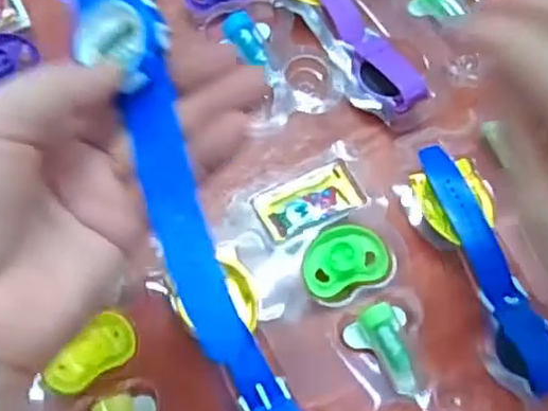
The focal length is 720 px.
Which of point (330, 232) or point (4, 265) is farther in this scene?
point (330, 232)

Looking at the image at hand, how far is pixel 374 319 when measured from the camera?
14.60 inches

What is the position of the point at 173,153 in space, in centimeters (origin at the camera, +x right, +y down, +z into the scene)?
(-3.5, -1.8, 25.5)

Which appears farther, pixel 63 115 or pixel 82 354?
pixel 82 354

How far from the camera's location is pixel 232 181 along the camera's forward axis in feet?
1.385

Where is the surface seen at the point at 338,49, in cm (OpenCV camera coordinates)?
(3.9, -9.4, 43.3)

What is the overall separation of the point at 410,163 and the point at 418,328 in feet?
0.311

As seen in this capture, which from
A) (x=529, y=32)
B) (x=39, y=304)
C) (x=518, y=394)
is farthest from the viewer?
(x=518, y=394)

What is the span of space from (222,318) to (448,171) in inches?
8.25

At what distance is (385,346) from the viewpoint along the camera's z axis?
0.366m

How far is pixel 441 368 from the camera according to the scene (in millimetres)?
369

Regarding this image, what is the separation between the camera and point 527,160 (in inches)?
10.47

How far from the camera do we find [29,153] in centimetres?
23.3

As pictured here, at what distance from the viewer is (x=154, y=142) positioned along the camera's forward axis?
0.258 metres

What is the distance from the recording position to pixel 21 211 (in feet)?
0.756

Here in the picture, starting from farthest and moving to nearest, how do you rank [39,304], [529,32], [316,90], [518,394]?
1. [316,90]
2. [518,394]
3. [529,32]
4. [39,304]

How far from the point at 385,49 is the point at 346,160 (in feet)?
0.244

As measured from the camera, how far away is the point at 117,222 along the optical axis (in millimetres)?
256

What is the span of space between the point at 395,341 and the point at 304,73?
17.0cm

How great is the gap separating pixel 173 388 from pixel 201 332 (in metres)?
0.144

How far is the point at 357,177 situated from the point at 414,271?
0.204ft

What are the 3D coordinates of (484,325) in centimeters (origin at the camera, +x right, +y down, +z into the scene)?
(11.0, 6.3, 37.2)
